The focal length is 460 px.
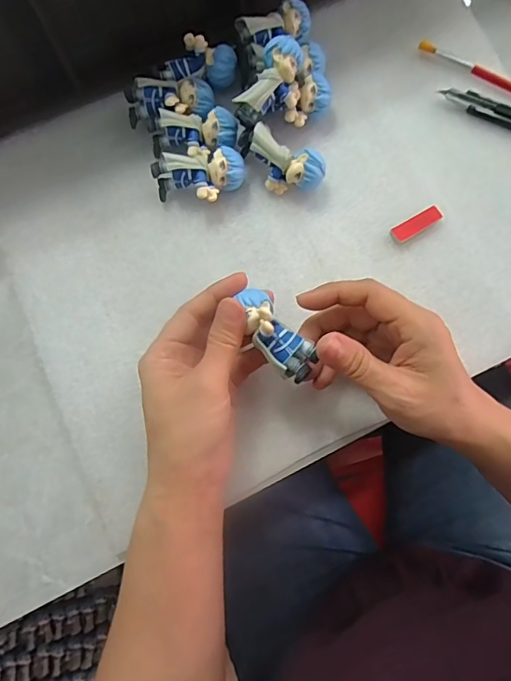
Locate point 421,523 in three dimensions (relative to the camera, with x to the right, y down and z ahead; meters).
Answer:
(0.171, 0.188, 0.470)

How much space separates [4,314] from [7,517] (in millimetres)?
136

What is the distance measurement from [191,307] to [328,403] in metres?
0.11

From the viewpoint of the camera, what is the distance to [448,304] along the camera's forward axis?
317 millimetres

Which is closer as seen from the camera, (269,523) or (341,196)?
(341,196)

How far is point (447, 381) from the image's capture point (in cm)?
24.9

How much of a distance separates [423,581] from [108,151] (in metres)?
0.42

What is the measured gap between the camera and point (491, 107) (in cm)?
34.2

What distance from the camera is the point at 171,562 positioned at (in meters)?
0.24

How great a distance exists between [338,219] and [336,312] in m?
0.09

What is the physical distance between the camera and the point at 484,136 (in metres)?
0.34

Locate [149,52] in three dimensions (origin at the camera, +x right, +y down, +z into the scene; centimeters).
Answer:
(-8.2, -22.1, 35.0)

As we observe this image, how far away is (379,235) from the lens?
1.083ft

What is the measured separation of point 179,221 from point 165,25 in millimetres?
150

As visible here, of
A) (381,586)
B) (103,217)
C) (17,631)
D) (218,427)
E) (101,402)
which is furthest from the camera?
(17,631)

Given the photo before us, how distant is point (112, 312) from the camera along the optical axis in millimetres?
319

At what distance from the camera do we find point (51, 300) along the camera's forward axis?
319 millimetres

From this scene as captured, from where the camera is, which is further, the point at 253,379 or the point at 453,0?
the point at 453,0

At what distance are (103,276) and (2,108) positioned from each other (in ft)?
0.49

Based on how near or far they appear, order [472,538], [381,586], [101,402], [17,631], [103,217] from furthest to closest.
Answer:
[17,631]
[472,538]
[381,586]
[103,217]
[101,402]

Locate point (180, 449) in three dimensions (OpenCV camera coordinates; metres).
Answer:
(-0.039, 0.057, 0.238)

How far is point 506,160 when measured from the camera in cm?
33.8

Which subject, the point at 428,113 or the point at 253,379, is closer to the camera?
the point at 253,379
